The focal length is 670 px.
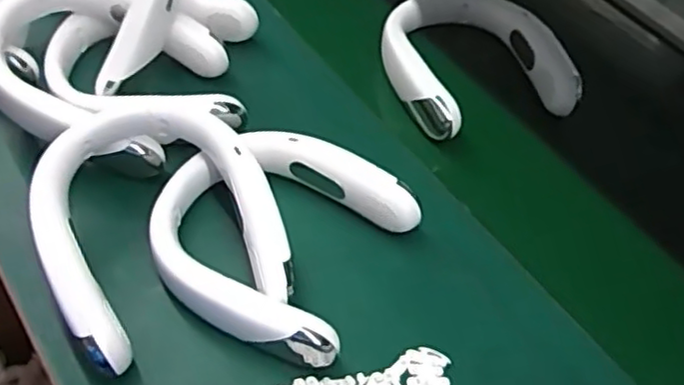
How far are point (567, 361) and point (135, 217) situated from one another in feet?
1.328

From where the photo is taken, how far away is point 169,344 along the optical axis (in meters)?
0.544

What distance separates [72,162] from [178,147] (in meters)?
0.141

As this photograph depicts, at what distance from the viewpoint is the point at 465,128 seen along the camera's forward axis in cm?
74.8

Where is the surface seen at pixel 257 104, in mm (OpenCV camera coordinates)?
(-92, -95, 735)

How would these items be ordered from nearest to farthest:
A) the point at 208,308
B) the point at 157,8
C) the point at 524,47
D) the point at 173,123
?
the point at 208,308
the point at 173,123
the point at 157,8
the point at 524,47

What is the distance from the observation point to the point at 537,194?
2.305 ft

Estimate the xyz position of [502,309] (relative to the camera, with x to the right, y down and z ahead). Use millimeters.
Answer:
(146, 107, 609)

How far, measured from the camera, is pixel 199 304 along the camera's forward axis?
0.531 metres

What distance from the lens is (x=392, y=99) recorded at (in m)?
0.779

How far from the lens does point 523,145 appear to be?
0.730 m

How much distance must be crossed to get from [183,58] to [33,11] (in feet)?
0.486

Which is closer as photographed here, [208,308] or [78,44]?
[208,308]

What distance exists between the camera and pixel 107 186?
0.637 metres

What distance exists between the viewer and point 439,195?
696 millimetres

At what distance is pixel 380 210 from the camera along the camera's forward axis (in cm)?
63.0

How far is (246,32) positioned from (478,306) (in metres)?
0.406

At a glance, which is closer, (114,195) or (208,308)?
(208,308)

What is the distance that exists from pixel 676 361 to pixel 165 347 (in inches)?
18.60

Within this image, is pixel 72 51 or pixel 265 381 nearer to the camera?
pixel 265 381

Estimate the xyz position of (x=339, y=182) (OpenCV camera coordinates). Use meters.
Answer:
(-0.003, -0.009, 0.635)

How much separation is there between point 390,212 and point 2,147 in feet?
1.228

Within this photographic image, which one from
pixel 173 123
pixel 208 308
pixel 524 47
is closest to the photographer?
pixel 208 308
